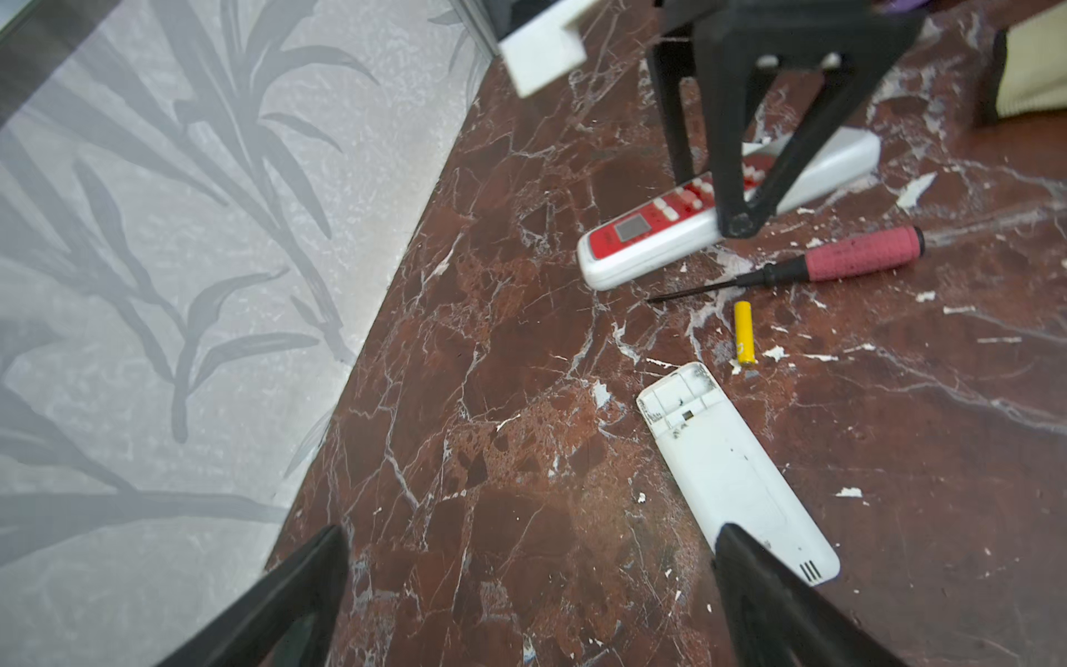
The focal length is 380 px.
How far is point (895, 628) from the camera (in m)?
0.175
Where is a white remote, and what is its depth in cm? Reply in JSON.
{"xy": [735, 489], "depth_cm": 21.5}
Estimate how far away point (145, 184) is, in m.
0.381
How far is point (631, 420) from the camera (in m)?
0.282
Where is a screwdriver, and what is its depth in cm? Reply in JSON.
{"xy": [879, 251], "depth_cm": 22.3}
